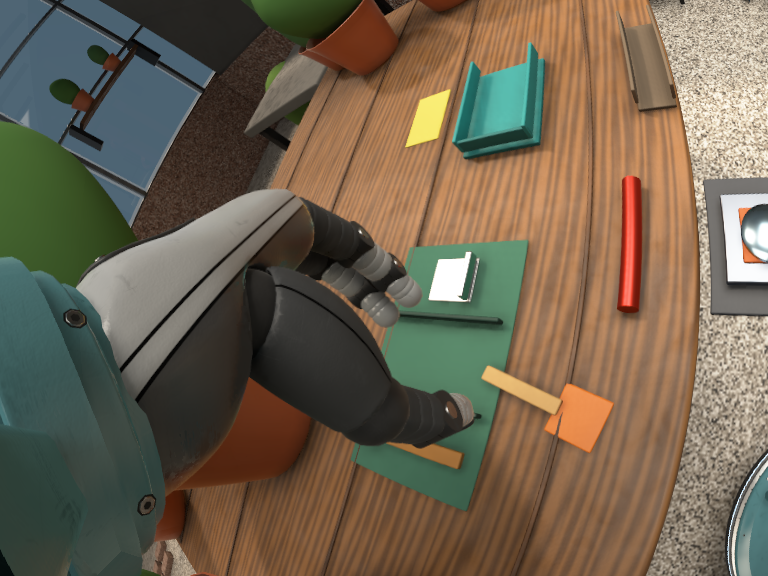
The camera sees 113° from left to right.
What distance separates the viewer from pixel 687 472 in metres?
0.76

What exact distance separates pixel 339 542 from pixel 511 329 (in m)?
0.35

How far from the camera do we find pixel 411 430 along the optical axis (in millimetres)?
112

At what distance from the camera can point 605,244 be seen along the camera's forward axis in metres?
0.35

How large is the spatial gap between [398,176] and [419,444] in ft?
1.82

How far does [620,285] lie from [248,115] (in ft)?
14.36

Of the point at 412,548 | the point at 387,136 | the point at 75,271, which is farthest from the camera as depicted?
the point at 387,136

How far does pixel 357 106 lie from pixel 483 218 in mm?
540

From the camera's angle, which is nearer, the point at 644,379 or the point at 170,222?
the point at 644,379

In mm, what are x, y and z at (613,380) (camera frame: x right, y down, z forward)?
(207, 83, 302)

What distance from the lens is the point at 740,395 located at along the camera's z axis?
0.73m

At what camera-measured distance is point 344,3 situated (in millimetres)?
695

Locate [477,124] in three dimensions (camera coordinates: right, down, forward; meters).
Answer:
(0.140, -0.244, 0.536)

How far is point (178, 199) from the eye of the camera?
337.5 cm

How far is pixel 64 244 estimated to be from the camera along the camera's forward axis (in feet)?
0.81

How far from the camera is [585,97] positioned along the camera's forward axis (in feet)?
1.40

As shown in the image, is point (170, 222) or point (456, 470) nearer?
point (456, 470)

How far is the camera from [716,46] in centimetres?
100.8

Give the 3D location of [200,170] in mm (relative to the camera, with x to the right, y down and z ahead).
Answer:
(-1855, -1188, 3519)

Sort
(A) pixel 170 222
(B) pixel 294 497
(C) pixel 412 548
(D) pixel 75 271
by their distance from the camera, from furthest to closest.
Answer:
(A) pixel 170 222, (B) pixel 294 497, (C) pixel 412 548, (D) pixel 75 271

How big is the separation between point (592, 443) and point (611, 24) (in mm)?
580

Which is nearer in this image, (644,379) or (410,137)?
(644,379)

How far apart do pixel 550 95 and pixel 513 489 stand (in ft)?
1.63
